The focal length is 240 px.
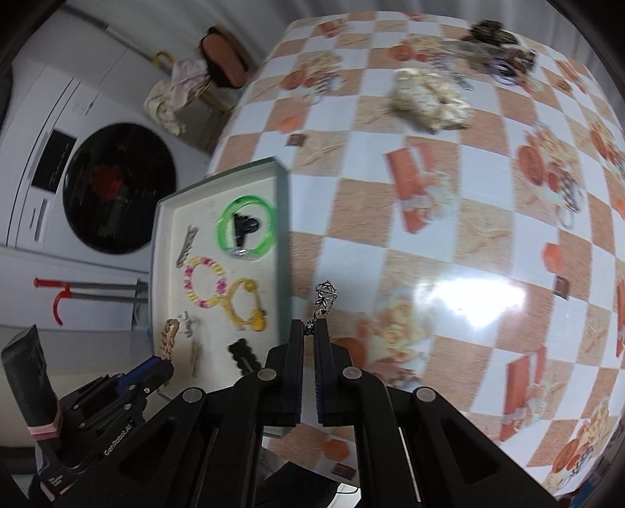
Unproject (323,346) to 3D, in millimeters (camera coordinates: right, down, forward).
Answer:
(7, 30, 88)

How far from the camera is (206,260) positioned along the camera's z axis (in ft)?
0.95

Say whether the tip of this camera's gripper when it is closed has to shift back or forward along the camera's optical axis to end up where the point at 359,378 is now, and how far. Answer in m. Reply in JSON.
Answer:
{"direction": "back", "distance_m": 0.061}

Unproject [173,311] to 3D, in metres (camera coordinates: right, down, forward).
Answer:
(-0.194, 0.065, 0.310)

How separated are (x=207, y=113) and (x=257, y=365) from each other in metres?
1.42

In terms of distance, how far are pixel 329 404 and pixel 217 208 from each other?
293 millimetres

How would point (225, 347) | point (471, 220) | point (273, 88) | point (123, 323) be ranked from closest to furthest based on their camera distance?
point (471, 220)
point (225, 347)
point (273, 88)
point (123, 323)

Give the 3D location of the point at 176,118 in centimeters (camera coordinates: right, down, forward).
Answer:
(-47.8, -54.5, 66.6)

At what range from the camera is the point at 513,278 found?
0.16 metres

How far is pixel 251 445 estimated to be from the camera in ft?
0.14

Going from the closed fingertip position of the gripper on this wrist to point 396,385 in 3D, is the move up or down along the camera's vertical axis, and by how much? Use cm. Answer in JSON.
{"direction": "down", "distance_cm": 7.5}

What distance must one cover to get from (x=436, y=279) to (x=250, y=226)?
20.2 cm

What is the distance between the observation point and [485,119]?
184mm

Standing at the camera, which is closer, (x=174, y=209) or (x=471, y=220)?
(x=471, y=220)

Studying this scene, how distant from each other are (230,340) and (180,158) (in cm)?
92.6

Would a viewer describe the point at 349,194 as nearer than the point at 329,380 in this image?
No

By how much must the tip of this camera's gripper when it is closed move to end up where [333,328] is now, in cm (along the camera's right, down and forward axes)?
(2.6, 2.3, 9.9)

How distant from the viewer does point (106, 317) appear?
0.69m

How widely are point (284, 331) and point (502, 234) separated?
0.24 m

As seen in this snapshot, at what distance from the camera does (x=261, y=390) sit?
0.07 metres

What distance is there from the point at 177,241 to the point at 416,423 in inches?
14.36

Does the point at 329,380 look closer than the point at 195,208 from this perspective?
Yes

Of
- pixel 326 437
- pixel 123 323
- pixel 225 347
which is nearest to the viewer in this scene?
pixel 326 437

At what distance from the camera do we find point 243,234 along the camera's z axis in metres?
0.27

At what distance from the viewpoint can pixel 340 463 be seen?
19.7 cm

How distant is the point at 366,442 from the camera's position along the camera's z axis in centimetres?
4.4

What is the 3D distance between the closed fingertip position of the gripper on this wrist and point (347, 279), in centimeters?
11.0
